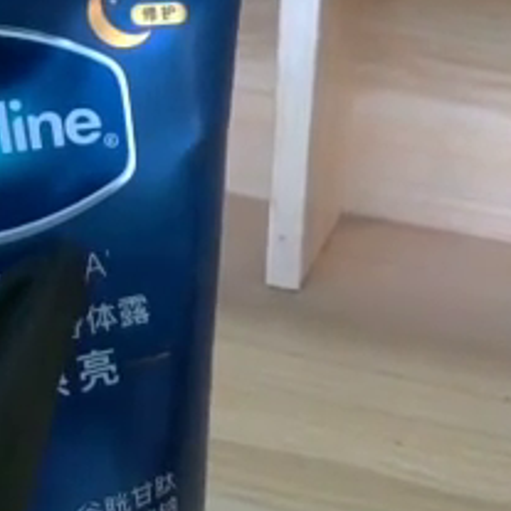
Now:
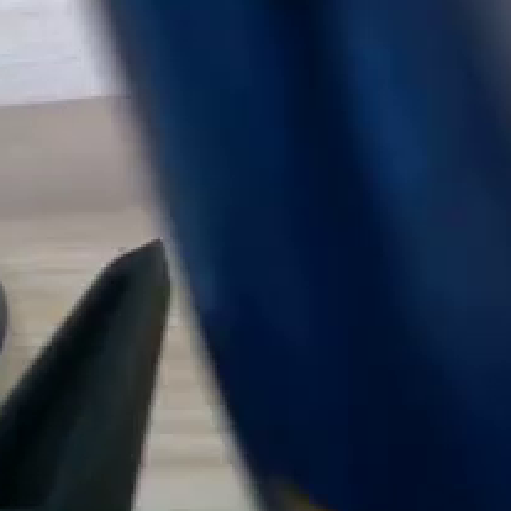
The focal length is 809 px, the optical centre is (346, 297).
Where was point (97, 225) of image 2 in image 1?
hidden
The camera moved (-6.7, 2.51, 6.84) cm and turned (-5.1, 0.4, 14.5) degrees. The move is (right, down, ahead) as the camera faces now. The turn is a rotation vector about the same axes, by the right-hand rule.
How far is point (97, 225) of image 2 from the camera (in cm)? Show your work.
In image 1: hidden, so can't triangulate
Depth by eye: about 33.0 cm
